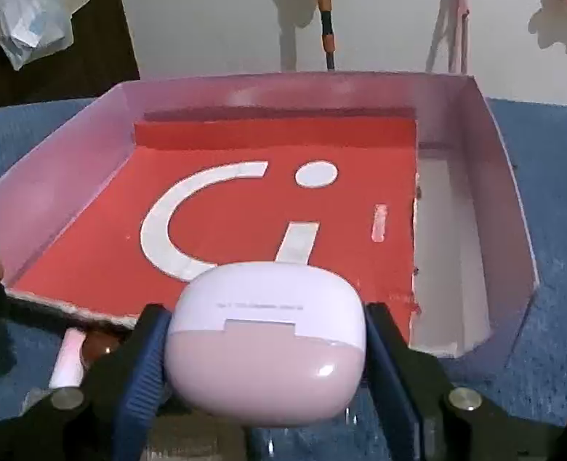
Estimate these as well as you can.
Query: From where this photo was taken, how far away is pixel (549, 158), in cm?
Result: roughly 33.3 cm
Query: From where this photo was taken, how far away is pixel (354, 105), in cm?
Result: roughly 34.5 cm
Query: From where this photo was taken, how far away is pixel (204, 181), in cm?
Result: roughly 35.4 cm
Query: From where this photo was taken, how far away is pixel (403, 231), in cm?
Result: roughly 27.9 cm
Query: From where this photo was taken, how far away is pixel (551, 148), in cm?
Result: roughly 34.4 cm
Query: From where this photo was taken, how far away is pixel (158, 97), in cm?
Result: roughly 38.2 cm
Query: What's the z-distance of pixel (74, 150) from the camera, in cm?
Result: roughly 33.4 cm
